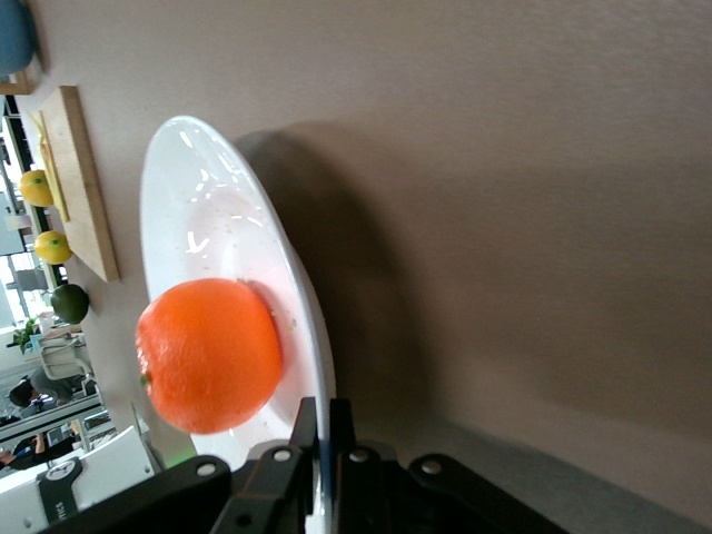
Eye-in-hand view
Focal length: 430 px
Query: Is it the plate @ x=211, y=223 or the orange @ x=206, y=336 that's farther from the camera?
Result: When the plate @ x=211, y=223 and the orange @ x=206, y=336 are compared by camera distance, the farther is the plate.
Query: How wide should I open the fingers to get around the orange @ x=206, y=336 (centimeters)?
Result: The width of the orange @ x=206, y=336 is 6.0 cm.
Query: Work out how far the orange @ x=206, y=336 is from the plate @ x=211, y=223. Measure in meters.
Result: Straight-line distance, the orange @ x=206, y=336 to the plate @ x=211, y=223: 0.070 m.
